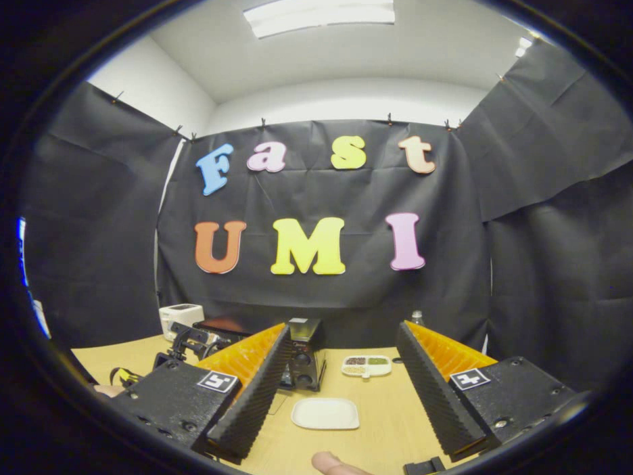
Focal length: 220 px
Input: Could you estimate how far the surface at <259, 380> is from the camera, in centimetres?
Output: approx. 7.9 centimetres
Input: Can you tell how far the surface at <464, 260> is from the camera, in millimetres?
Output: approx. 866 millimetres
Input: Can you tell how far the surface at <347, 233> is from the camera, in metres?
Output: approx. 1.034 metres
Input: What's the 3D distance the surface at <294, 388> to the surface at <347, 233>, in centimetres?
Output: approx. 79.3 centimetres
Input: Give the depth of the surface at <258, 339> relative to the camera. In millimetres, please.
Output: approx. 125 millimetres
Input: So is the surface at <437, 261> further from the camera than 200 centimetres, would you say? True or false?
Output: false
